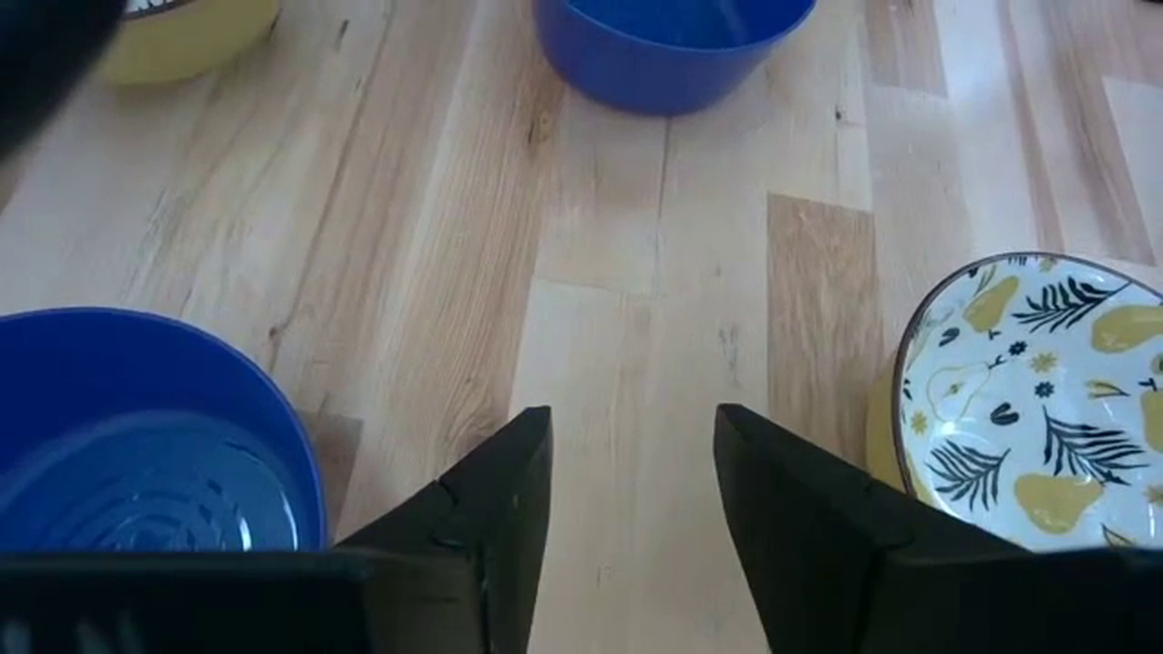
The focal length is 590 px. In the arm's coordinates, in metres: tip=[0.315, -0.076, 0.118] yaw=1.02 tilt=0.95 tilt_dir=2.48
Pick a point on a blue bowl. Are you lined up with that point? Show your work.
Blue bowl: at (656, 55)
Where the gripper would land if lowered vertically: (575, 548)
Offset right in the image ≈ 0.016 m
Offset up in the image ≈ 0.152 m
Image right, in the arm's axes = (cos(yaw), sin(yaw)) = (cos(1.02), sin(1.02)) = (0.523, 0.852)
Image up, in the arm's axes = (-sin(yaw), cos(yaw)) = (-0.852, 0.523)
Move = offset right × image right + offset up × image up = 0.016 × (0.523, 0.852) + 0.152 × (-0.852, 0.523) = (-0.121, 0.093) m
New position = tip + move = (0.315, -0.076) + (-0.121, 0.093) = (0.194, 0.017) m
Length of the move = √((-0.121)² + 0.093²) = 0.153 m
Lined up (within 0.02 m)? 0.153 ≥ 0.02, so no
